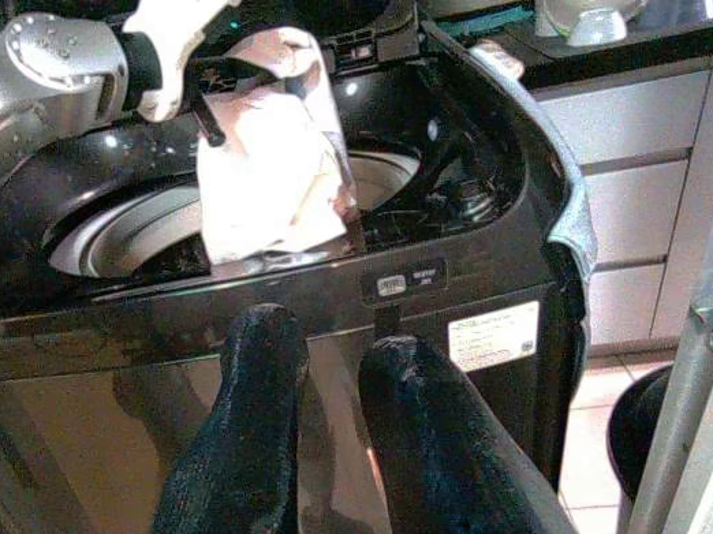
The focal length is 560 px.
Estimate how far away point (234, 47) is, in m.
0.397
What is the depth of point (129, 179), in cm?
70.7
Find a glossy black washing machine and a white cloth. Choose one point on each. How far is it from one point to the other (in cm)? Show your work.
Glossy black washing machine: at (43, 342), depth ≈ 36.4 cm
White cloth: at (276, 187), depth ≈ 40.6 cm
Offset in the image plane ≈ 18.9 cm
Depth offset = 40.6 - 36.4 = 4.2 cm
Straight-line distance = √(offset in the image plane² + depth offset²) = √(18.9² + 4.2²) = 19.4 cm
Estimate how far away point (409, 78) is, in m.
0.590
